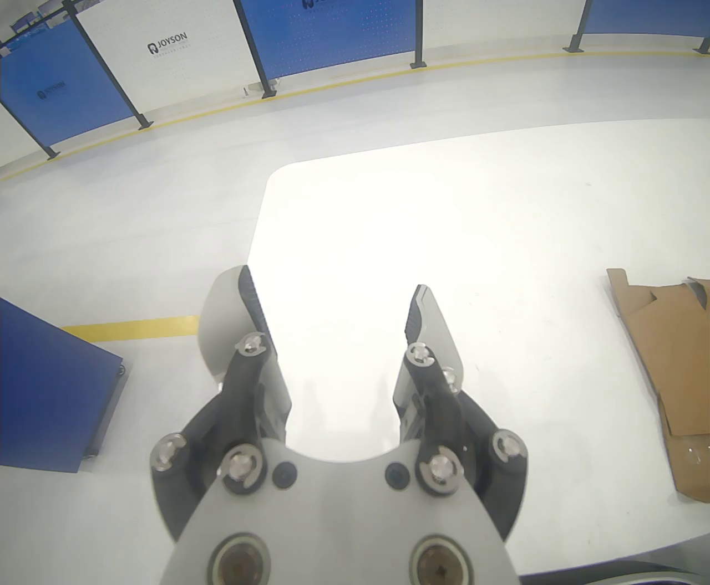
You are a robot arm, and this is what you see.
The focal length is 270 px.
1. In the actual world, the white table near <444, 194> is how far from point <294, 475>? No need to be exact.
Taking depth into account, the white table near <444, 194> and point <294, 475> are 44cm apart.
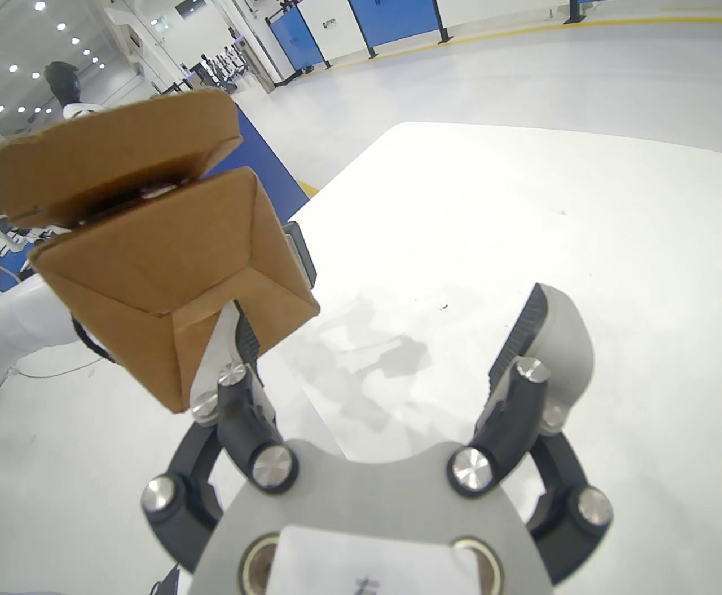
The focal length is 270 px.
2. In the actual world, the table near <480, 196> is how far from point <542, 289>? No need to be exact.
Taking depth into account, the table near <480, 196> and point <542, 289> are 41cm apart.
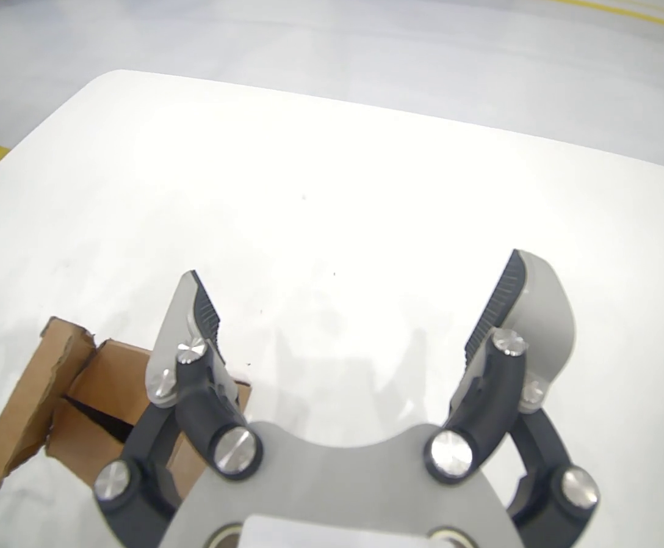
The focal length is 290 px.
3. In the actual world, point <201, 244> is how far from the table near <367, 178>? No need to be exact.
Taking depth into account, point <201, 244> and the table near <367, 178> are 20cm apart.
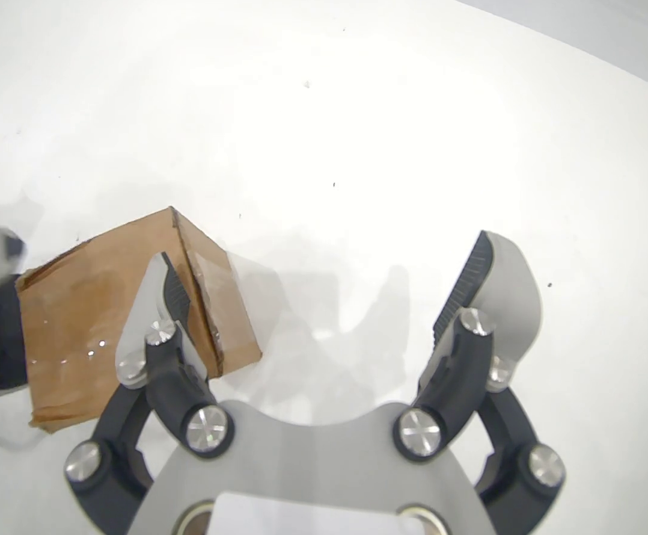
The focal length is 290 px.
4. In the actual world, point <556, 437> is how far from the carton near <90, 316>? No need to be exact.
Taking depth into account, point <556, 437> and the carton near <90, 316> are 27cm apart.
